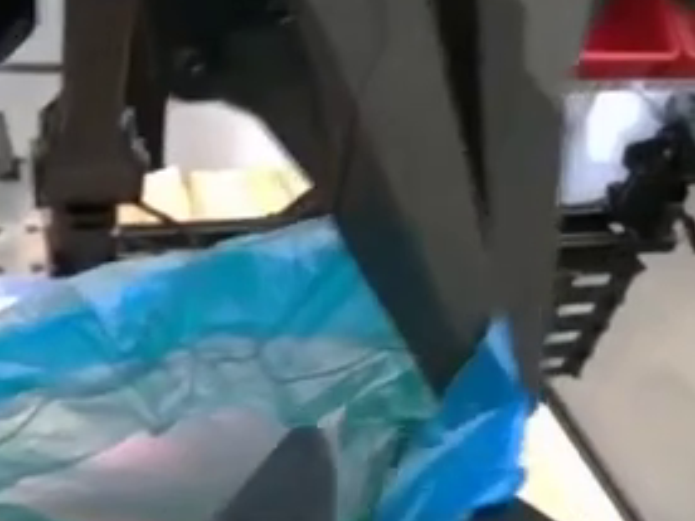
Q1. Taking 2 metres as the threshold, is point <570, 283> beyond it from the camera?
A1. No.

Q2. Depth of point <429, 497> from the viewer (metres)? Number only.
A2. 0.085

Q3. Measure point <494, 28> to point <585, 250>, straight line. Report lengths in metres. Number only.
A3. 0.829

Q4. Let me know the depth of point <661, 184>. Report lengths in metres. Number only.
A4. 0.886

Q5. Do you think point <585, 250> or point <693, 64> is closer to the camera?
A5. point <585, 250>

